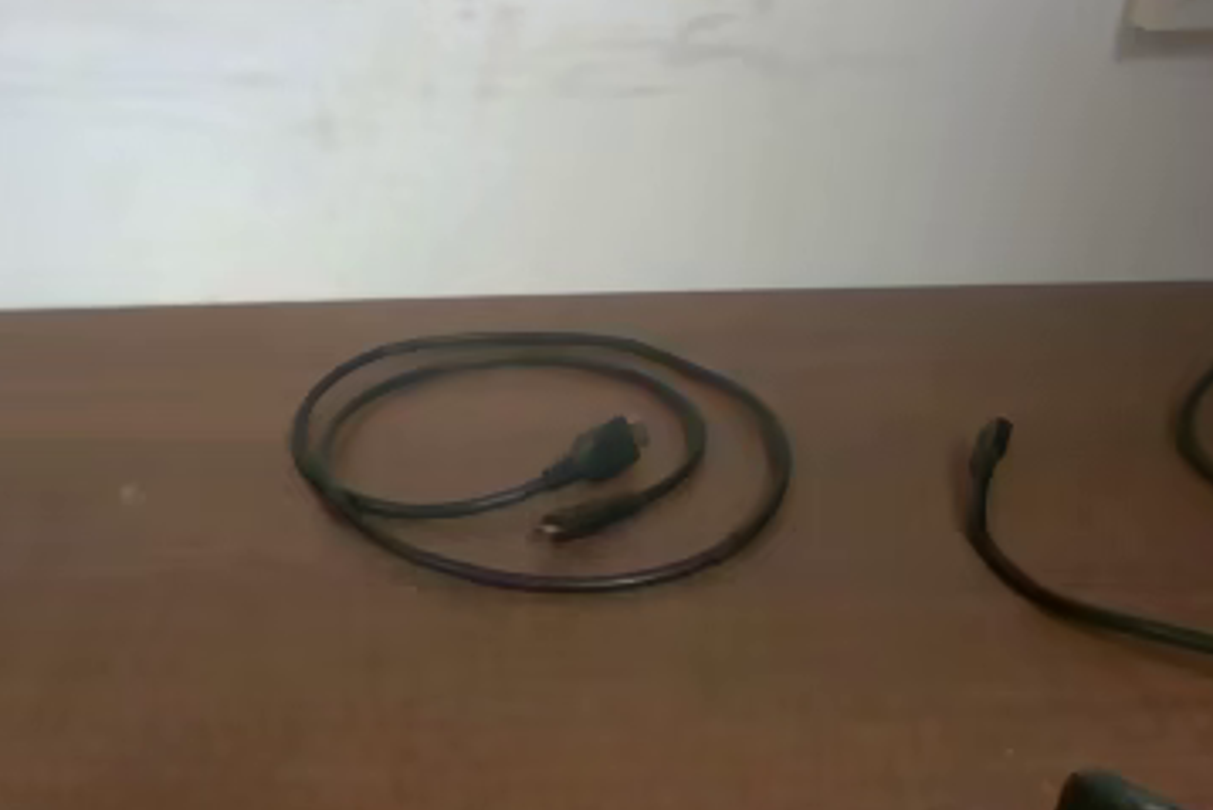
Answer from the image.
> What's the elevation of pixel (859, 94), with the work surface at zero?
About 111 mm
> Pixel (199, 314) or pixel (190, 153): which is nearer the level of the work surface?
Pixel (199, 314)
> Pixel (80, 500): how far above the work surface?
About 0 mm
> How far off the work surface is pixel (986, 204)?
About 49 mm
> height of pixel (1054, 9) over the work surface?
About 152 mm
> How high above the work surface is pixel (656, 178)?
About 68 mm
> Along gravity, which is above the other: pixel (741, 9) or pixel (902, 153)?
Pixel (741, 9)
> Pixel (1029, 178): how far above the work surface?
About 63 mm
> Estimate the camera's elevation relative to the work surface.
About 249 mm
